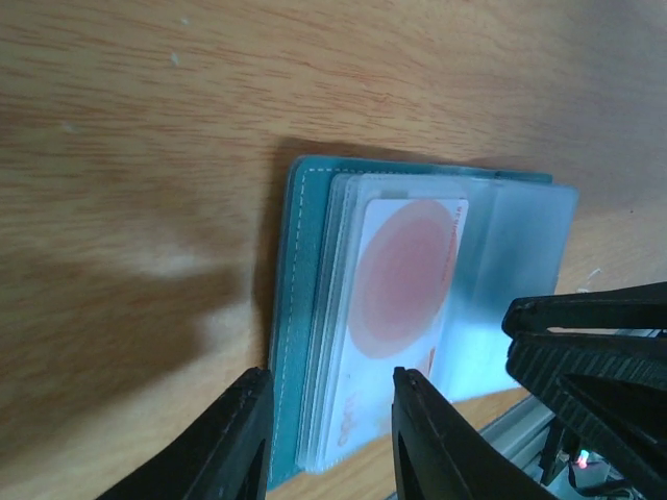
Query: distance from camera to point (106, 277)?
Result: Approx. 0.083 meters.
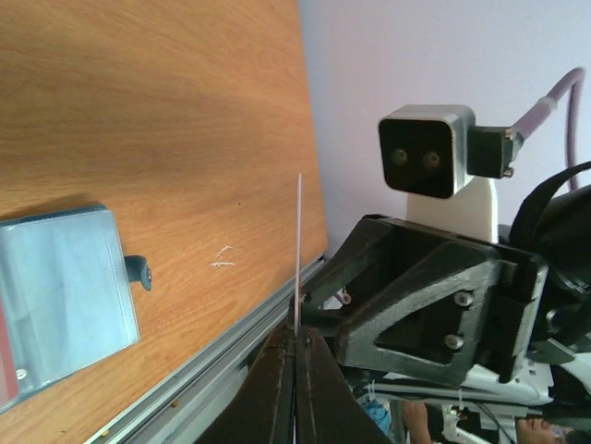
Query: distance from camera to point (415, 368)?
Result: Approx. 0.150 meters.
